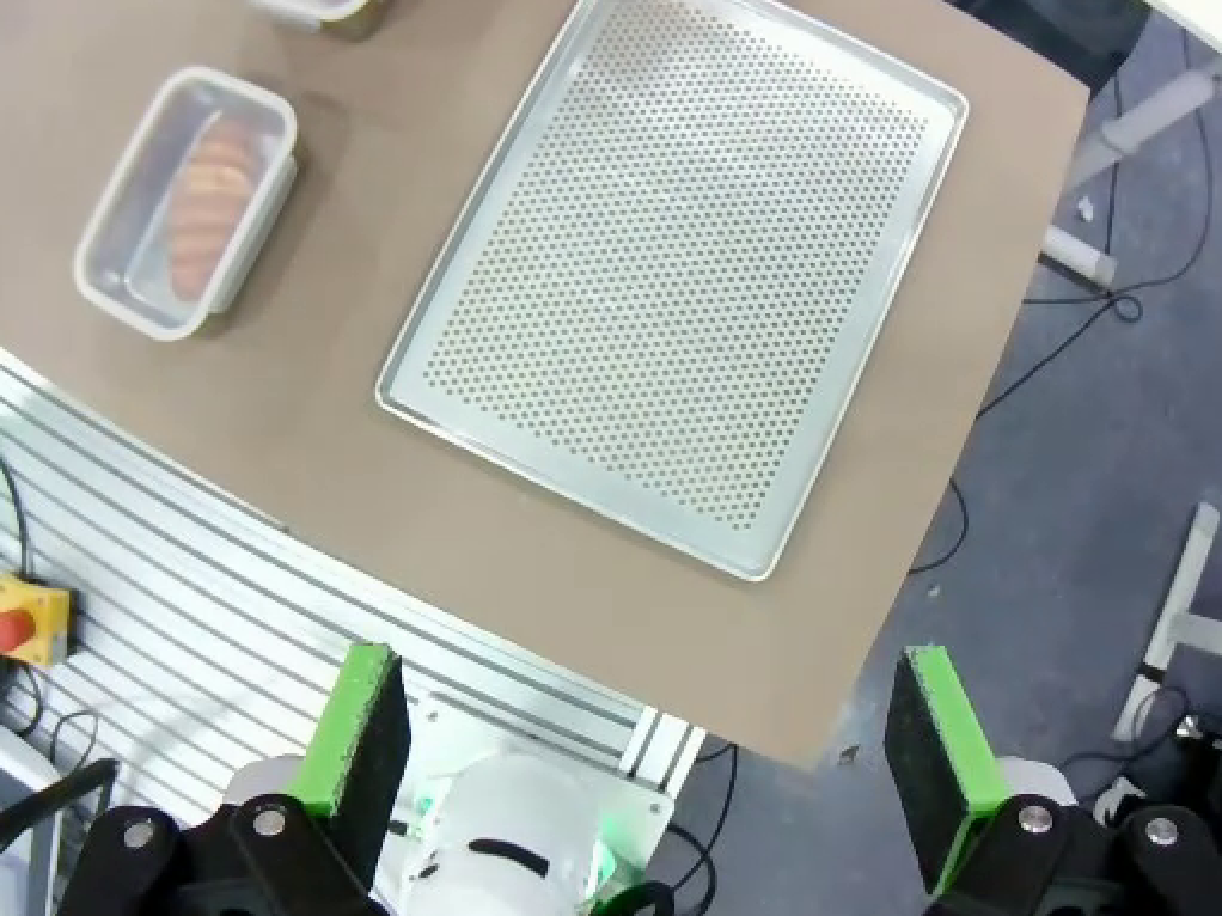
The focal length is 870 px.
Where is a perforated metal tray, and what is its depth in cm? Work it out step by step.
Pixel: (642, 326)
Opposite edges: (489, 162), (869, 343)
Span in pixels = √((869 − 489)² + (343 − 162)²) = 421 px
Real span ≈ 30.8 cm
Depth = focal length × real span ÷ span in pixels = 870 × 30.8 ÷ 421 = 63.6 cm
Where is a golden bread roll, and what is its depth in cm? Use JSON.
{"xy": [211, 187], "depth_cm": 57.7}
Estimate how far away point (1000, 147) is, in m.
0.630
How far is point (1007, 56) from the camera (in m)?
0.635
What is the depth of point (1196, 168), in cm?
158.4
